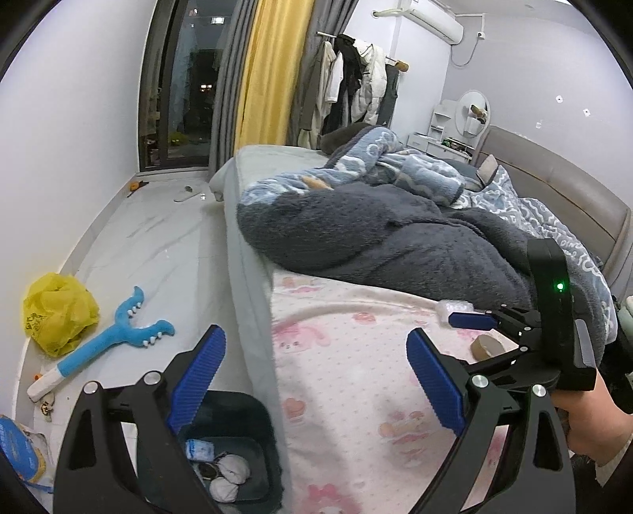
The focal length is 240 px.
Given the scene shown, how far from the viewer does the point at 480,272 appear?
1.100 feet

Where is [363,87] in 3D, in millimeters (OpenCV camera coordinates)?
(400, -1436, 1601)

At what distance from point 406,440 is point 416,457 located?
22 mm

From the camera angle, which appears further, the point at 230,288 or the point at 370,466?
the point at 230,288

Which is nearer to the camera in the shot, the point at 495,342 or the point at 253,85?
the point at 495,342

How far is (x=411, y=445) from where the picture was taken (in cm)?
16.5

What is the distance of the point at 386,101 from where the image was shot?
1678 millimetres

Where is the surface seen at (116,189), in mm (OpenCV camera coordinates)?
(-1419, -519, 1247)

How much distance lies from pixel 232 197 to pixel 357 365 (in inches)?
28.43

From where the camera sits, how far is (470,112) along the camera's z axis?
1748 millimetres

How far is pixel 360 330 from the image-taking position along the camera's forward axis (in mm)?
278

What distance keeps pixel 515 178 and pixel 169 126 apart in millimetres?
2981

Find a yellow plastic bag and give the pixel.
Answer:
(59, 312)

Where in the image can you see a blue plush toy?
[107, 340]

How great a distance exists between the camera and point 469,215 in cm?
47.8

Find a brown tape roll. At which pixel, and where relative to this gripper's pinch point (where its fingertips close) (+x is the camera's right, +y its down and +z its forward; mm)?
(489, 348), offset (240, 84, 126)

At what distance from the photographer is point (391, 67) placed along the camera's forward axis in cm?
152.8

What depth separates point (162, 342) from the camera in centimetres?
64.6

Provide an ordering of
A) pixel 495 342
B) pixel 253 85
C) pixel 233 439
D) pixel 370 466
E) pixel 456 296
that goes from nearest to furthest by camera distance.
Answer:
pixel 370 466
pixel 495 342
pixel 456 296
pixel 233 439
pixel 253 85

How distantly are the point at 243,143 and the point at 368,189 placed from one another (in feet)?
5.321

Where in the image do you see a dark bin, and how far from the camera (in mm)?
(234, 447), 450 mm
